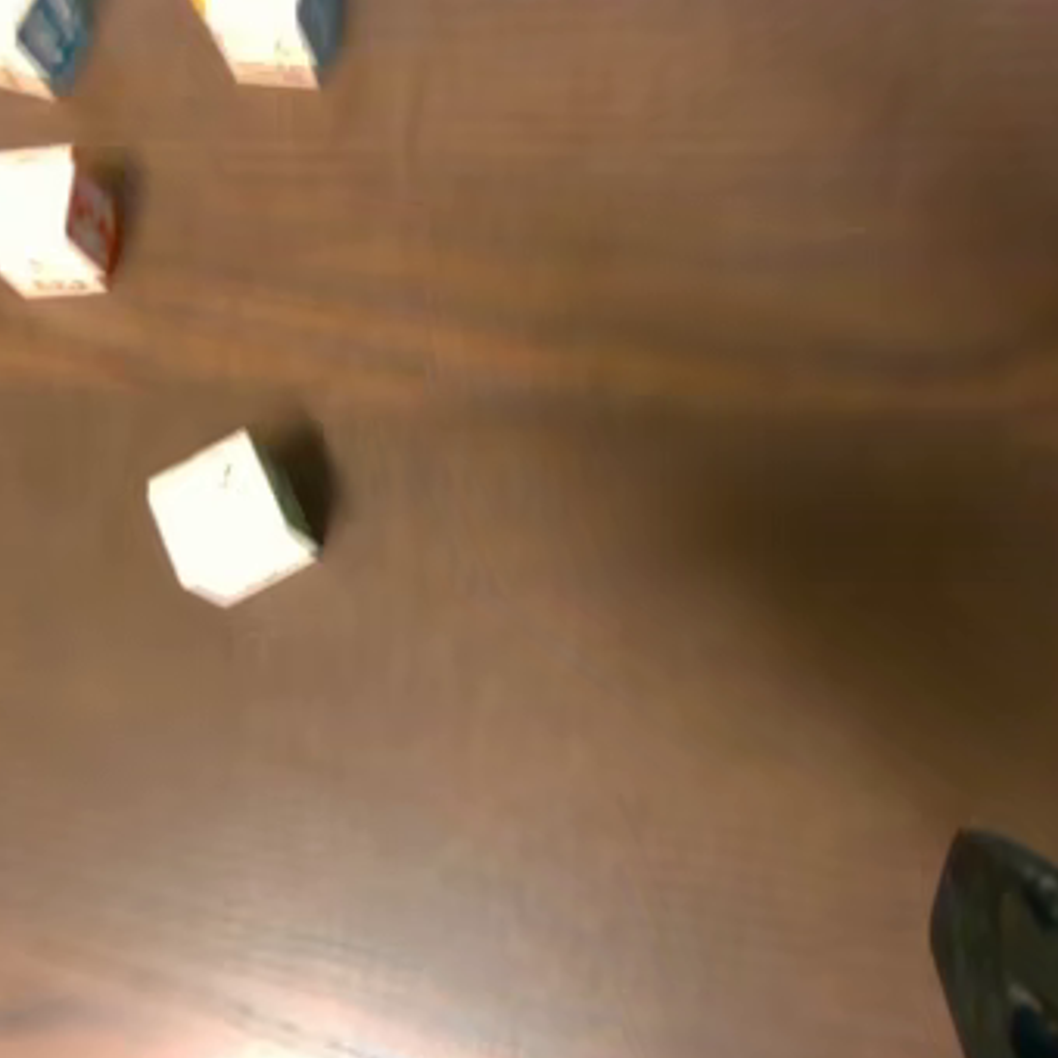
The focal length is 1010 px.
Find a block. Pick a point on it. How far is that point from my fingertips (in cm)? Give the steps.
Where the fingertips would meet: pixel (412, 923), depth ~ 9.5 cm
Block: pixel (241, 539), depth ~ 25.8 cm
Ahead = object depth - fingertip depth = 25.8 - 9.5 = 16.3 cm
Right of the fingertips ~ -4.4 cm
Down from the fingertips ~ -3.8 cm
Total distance = sqrt(ahead**2 + right**2 + down**2) = sqrt(16.3**2 + (-4.4)**2 + (-3.8)**2) = 17.3 cm
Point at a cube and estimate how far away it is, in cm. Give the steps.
Pixel: (45, 210)
Edge pixels: (45, 147), (45, 297)
Span in the image = 297 - 147 = 150 px
True span ~ 4.5 cm
Distance from the camera = focal length * true span / span in the image = 1010 * 4.5 / 150 = 30.3 cm
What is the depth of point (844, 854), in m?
0.238
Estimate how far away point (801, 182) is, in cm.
28.0
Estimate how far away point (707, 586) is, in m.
0.259
